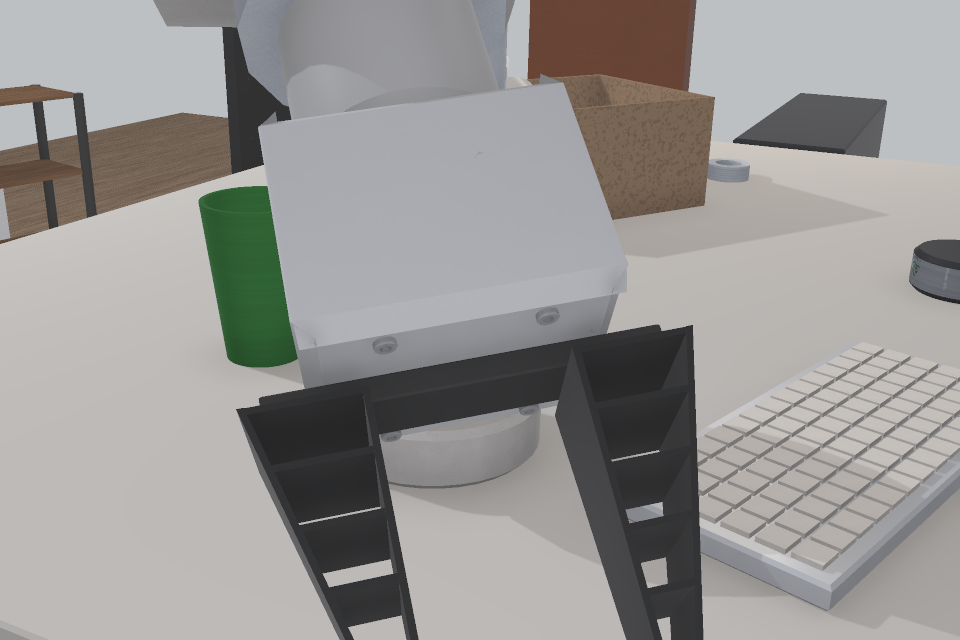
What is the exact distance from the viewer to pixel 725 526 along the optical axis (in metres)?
0.51

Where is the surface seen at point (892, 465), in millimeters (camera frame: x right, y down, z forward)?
(226, 80, 574)

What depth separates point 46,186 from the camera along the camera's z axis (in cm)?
243.6

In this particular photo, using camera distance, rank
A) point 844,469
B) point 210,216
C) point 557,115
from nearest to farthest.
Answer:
point 557,115 → point 844,469 → point 210,216

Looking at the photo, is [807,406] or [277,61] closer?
[277,61]

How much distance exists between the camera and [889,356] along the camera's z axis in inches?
28.28

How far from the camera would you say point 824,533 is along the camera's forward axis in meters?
0.51

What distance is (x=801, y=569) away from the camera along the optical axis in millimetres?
482

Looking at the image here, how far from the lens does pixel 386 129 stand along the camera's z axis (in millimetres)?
229

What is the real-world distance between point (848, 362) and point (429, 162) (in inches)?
21.69

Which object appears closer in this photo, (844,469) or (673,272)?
(844,469)

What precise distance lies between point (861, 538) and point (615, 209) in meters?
0.64

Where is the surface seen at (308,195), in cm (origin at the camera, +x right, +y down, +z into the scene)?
(-3.6, -2.6, 21.9)

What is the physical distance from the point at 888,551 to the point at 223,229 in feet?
1.44

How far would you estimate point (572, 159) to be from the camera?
228 millimetres

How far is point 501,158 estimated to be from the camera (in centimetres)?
22.7

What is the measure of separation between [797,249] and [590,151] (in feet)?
0.74
